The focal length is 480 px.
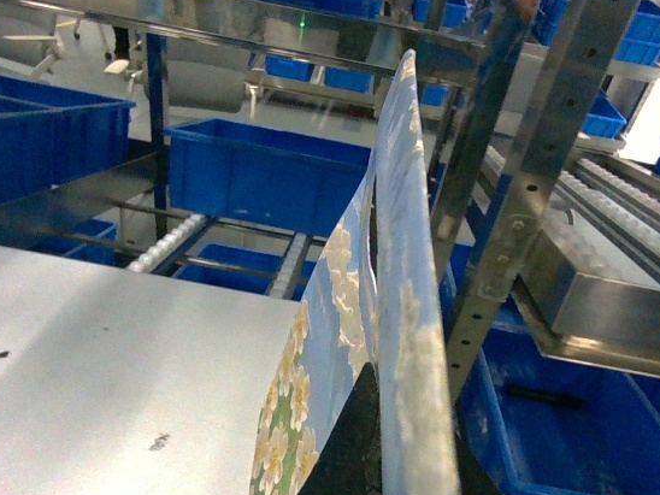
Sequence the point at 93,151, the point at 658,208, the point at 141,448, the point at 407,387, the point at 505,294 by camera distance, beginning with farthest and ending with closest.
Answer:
the point at 93,151
the point at 658,208
the point at 505,294
the point at 141,448
the point at 407,387

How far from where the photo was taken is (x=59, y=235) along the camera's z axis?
3.124 ft

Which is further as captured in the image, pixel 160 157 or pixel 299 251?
pixel 160 157

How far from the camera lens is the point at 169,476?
0.41m

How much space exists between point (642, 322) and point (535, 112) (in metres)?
0.25

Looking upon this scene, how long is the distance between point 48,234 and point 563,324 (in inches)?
34.89

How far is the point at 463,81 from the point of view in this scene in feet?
1.57

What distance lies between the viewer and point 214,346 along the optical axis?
0.55m

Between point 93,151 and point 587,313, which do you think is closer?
point 587,313

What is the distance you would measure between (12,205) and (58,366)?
43.9cm

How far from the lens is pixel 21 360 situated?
1.626 feet

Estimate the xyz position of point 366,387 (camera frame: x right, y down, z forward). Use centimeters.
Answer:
(0.7, 2.6, 8.8)

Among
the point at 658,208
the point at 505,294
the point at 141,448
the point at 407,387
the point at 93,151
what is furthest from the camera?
the point at 93,151

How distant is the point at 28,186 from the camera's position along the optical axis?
96.4 centimetres

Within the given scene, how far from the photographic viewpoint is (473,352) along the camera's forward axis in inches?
26.31

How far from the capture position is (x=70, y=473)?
1.316ft

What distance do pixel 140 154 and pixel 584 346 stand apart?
1.20 metres

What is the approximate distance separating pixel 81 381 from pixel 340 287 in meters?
0.44

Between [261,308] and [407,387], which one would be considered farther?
[261,308]

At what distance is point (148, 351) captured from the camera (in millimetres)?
530

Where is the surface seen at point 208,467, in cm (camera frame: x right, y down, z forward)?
(-10.7, 19.6, 42.2)

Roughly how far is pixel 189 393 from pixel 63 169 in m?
0.80

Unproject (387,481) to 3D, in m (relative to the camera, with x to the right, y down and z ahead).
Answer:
(0.008, 0.033, 0.067)
